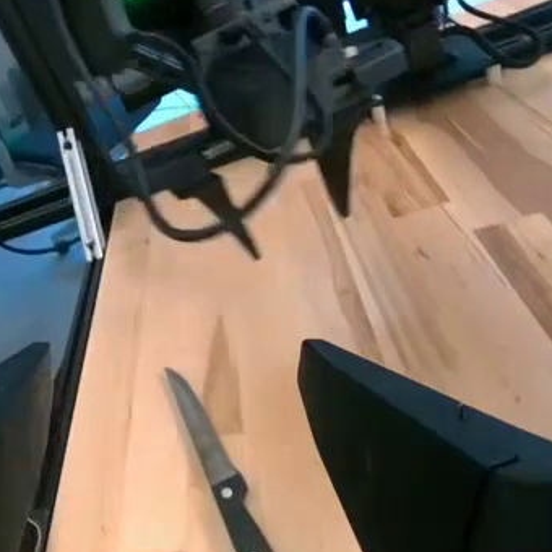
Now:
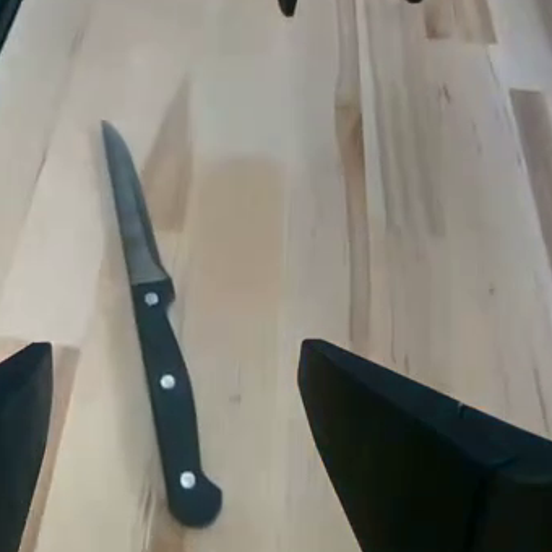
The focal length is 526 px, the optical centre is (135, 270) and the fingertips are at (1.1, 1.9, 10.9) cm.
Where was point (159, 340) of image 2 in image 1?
[240, 525]
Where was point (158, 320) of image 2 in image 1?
[236, 509]
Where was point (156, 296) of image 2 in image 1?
[230, 489]
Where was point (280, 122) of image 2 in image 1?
[297, 322]
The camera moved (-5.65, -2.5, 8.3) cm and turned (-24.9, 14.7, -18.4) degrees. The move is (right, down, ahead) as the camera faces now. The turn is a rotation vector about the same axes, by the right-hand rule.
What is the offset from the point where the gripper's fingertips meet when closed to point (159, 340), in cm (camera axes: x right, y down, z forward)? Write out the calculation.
Same point in image 1: (240, 525)
Lens distortion: small
Corrected for the turn = (240, 525) rotated by (24.9, -14.7, 18.4) degrees = (58, 278)
Shift in x = 58 - 159 = -101 px
Pixels from centre = 58 - 135 = -77 px
Depth = (focal length * move right - pixels from centre * move ahead) / shift = (526 * (-5.65) - (-77) * 8.3) / (-101) = (-2971.9 - (-639.1)) / (-101) = -2332.8 / (-101) = 23.1 cm
Right of the camera = (x - centre x) * depth / focal length = (159 - 135) * 23.1 / 526 = 1.1 cm
Down from the camera = (y - centre y) * depth / focal length = (340 - 270) * 23.1 / 526 = 3.1 cm
From the fingertips = (right, down, depth) - fingertips = (1.1, 3.1, 23.1) - (1.1, 1.9, 10.9) = (0.0, 1.2, 12.2) cm
Is that point where the fingertips would close? no
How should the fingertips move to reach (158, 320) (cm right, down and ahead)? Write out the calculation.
Same point in image 1: (236, 509)
Lens distortion: small
Corrected for the turn = (236, 509) rotated by (24.9, -14.7, 18.4) degrees = (59, 265)
Shift in x = 59 - 158 = -99 px
Pixels from centre = 59 - 135 = -76 px
Depth = (focal length * move right - pixels from centre * move ahead) / shift = (526 * (-5.65) - (-76) * 8.3) / (-99) = (-2971.9 - (-630.8)) / (-99) = -2341.1 / (-99) = 23.6 cm
Right of the camera = (x - centre x) * depth / focal length = (158 - 135) * 23.6 / 526 = 1.0 cm
Down from the camera = (y - centre y) * depth / focal length = (320 - 270) * 23.6 / 526 = 2.2 cm
From the fingertips = (right, down, depth) - fingertips = (1.0, 2.2, 23.6) - (1.1, 1.9, 10.9) = (-0.1, 0.3, 12.7) cm
Is that point where the fingertips would close? no
